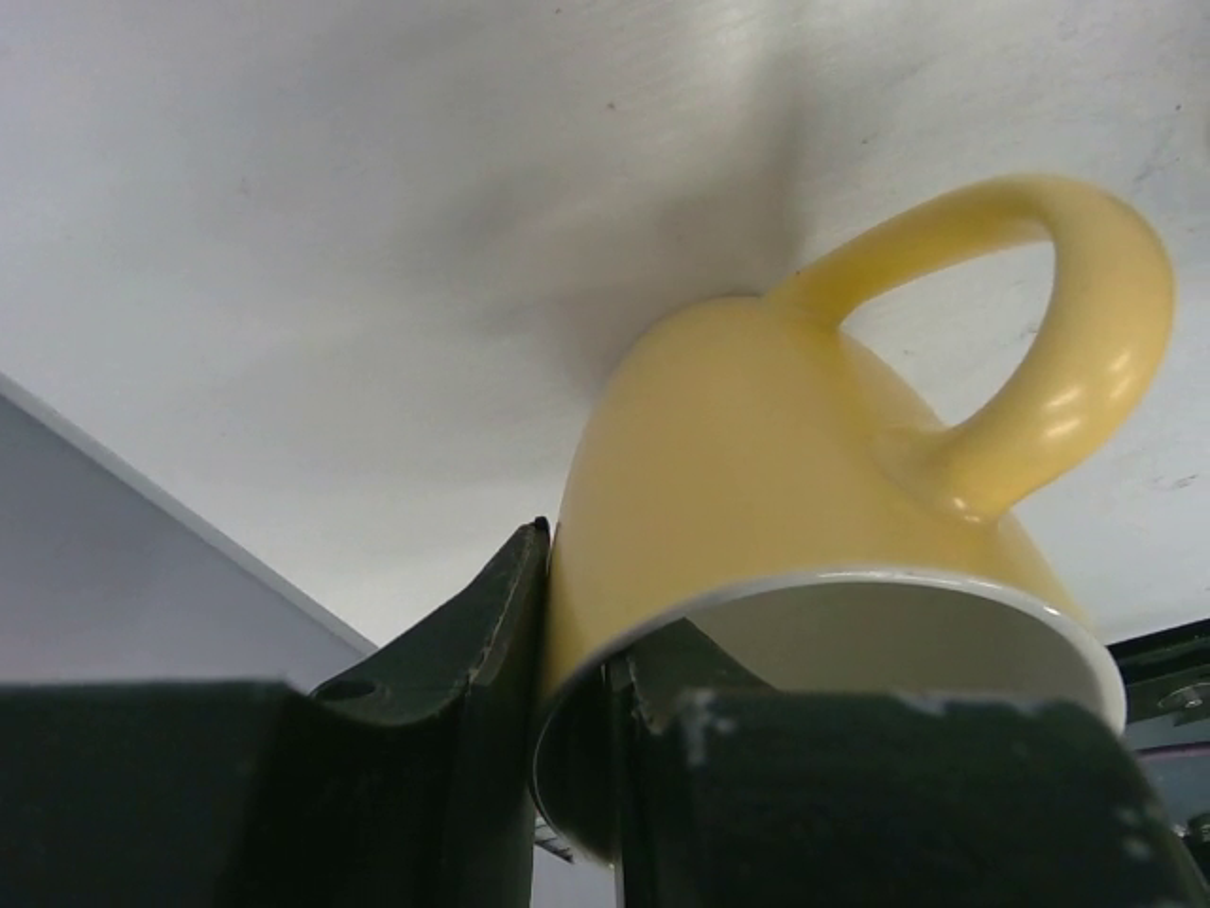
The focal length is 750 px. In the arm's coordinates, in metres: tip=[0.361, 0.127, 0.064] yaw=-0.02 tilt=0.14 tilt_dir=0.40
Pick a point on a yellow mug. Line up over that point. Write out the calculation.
Yellow mug: pixel (766, 490)
Spot straight below the gripper: (576, 547)
Gap right in the image ~ 0.024 m
Gap up in the image ~ 0.048 m
Image right, in the arm's axes = (cos(yaw), sin(yaw)) = (cos(-0.02), sin(-0.02)) = (1.000, -0.020)
Image up, in the arm's axes = (-sin(yaw), cos(yaw)) = (0.020, 1.000)
Move = gap right * image right + gap up * image up = 0.024 * (1.000, -0.020) + 0.048 * (0.020, 1.000) = (0.025, 0.048) m
Goal = tip + move = (0.361, 0.127) + (0.025, 0.048) = (0.386, 0.175) m
Distance to move = sqrt(0.025**2 + 0.048**2) = 0.054 m
Lined up before moving (within 0.02 m)? 0.054 >= 0.02, so no
